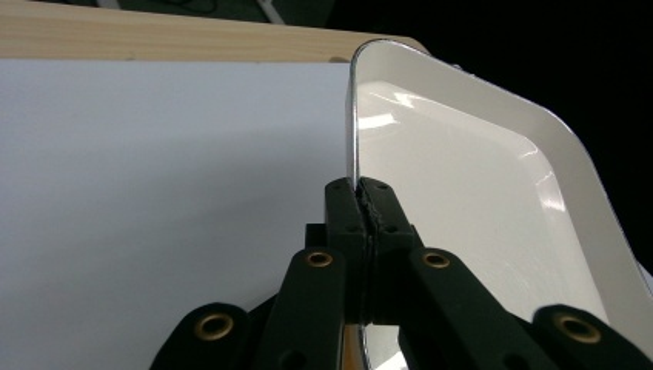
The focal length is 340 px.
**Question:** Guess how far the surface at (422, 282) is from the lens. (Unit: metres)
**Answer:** 0.061 m

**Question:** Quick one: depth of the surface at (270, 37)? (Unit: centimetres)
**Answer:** 42.0 cm

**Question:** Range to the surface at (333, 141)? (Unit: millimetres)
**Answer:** 326 mm

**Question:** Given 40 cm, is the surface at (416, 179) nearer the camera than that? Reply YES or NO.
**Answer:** YES

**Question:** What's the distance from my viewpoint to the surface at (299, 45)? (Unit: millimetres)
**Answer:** 438 mm

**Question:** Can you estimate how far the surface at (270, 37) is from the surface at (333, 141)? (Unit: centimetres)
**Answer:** 18.8 cm

